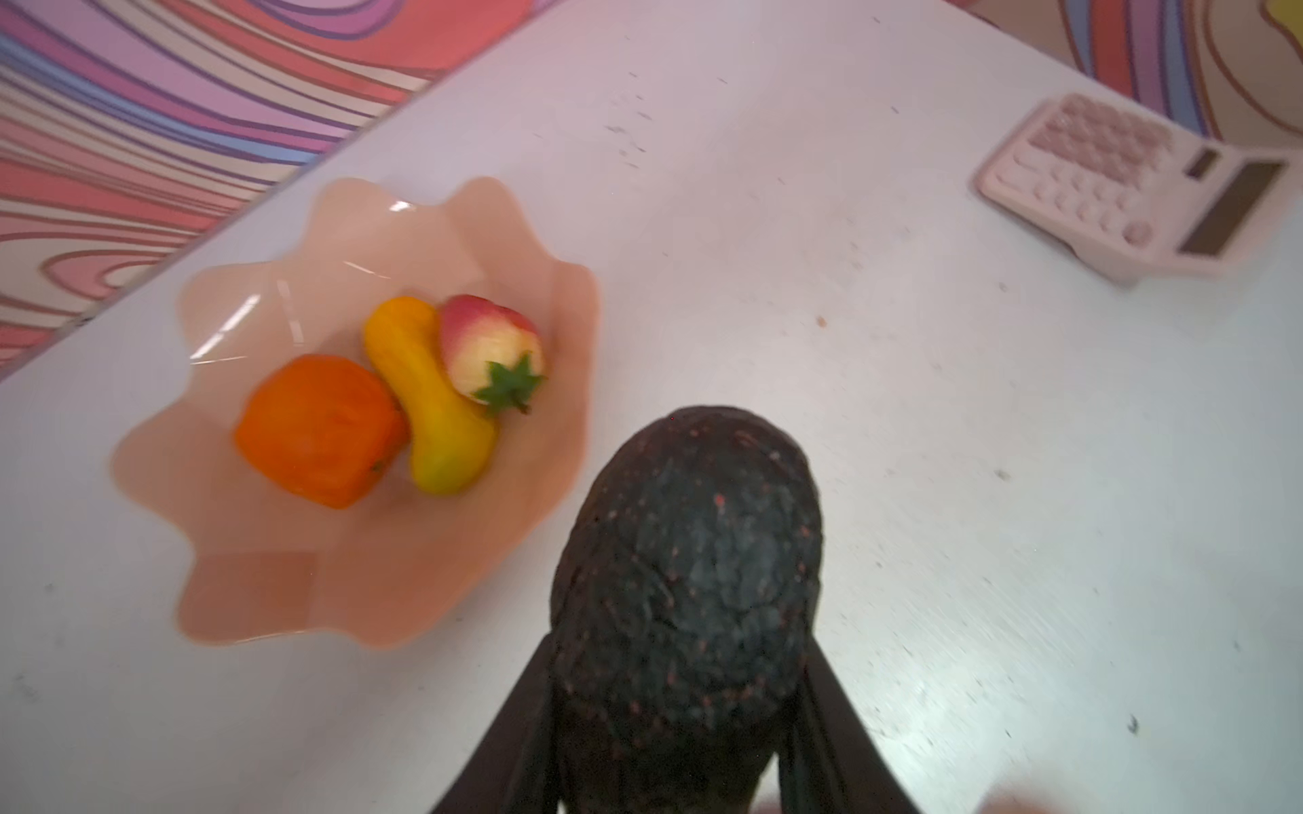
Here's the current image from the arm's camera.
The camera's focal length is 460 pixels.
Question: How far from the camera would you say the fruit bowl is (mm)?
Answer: 239

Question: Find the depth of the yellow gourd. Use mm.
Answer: 247

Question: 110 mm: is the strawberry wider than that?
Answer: No

